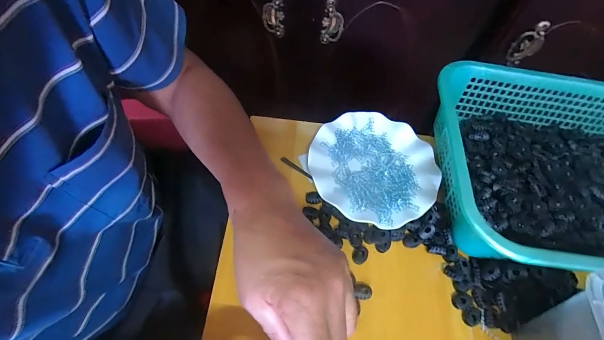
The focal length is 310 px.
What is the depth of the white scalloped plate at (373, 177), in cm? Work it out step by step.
Edge pixels: (307, 171), (440, 171)
Actual span ≈ 19.3 cm
Span in pixels = 440 - 307 = 133 px
Depth = focal length · actual span / span in pixels = 310 · 19.3 / 133 = 45.0 cm
